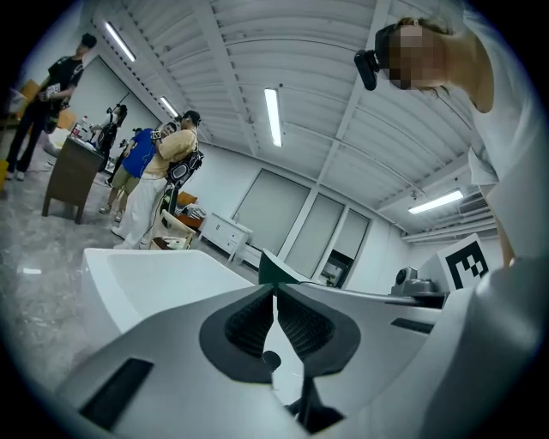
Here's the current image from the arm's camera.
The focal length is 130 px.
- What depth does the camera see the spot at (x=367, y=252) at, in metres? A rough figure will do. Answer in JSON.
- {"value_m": 2.9}
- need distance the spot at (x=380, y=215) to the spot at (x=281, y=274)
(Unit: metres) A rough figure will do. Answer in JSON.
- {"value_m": 3.1}
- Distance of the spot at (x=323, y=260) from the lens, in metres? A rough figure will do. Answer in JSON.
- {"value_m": 3.0}
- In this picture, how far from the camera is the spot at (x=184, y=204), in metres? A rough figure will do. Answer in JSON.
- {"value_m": 3.3}
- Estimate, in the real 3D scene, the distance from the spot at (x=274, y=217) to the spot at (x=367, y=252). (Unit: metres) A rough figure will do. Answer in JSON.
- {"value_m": 2.6}
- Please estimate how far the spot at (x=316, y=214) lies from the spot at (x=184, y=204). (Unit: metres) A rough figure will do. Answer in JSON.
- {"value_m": 3.7}
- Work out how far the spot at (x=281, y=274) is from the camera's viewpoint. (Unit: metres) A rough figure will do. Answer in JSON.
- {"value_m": 1.7}
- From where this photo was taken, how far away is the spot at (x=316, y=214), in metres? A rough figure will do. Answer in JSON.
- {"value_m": 3.3}
